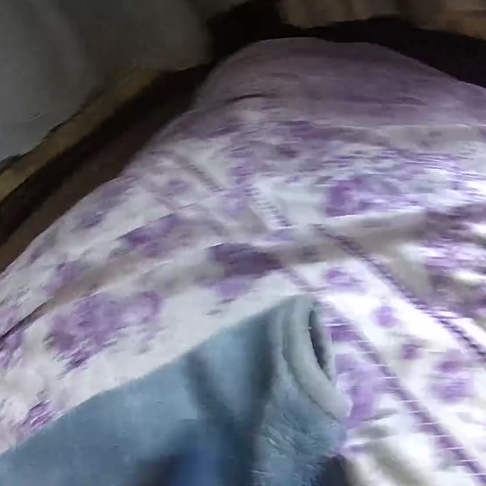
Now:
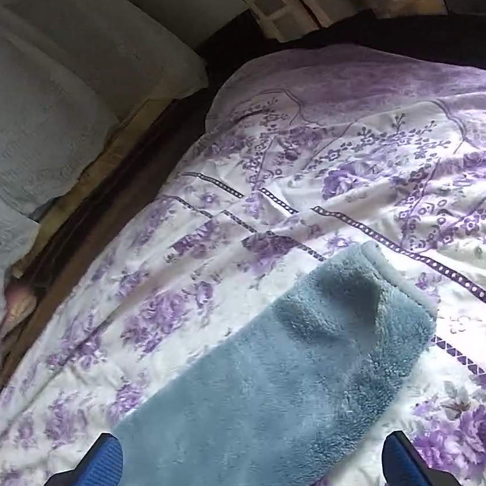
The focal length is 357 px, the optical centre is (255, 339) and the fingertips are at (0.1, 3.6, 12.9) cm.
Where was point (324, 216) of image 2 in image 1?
[321, 238]
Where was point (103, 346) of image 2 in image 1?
[23, 346]
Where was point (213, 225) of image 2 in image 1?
[176, 220]
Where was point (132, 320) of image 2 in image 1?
[59, 322]
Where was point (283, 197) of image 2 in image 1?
[272, 200]
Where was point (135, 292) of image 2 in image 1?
[70, 287]
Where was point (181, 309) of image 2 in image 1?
[118, 320]
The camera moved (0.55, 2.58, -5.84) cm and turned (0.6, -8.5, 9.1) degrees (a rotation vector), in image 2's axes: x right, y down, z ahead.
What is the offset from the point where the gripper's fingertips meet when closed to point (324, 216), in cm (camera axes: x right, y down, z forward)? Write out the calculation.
Same point in image 1: (321, 238)
Lens distortion: small
Corrected for the turn = (321, 238) rotated by (-0.6, 8.5, -9.1) degrees = (360, 225)
Shift in x = 360 - 324 = 36 px
Pixels from centre = 360 - 255 = 105 px
Depth = (focal length · move right - pixels from centre · move ahead) / shift = (357 · 0.55 - 105 · (-5.84)) / 36 = (196.35 - (-613.2)) / 36 = 809.55 / 36 = 22.5 cm
Right of the camera ≈ 4.6 cm
Down from the camera ≈ -8.2 cm
From the fingertips = (right, down, depth) - fingertips = (4.6, -8.2, 22.5) - (0.1, 3.6, 12.9) = (4.5, -11.8, 9.6) cm
Between the fingers? no
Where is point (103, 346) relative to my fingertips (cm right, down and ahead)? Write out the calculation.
Same point in image 1: (23, 346)
Lens distortion: too large to triangulate
Depth by eye ≈ 31.5 cm
Right of the camera ≈ -14.4 cm
Down from the camera ≈ 0.6 cm
From the fingertips = (right, down, depth) - fingertips = (-14.4, 0.6, 31.5) - (0.1, 3.6, 12.9) = (-14.5, -3.0, 18.6) cm
Between the fingers? no
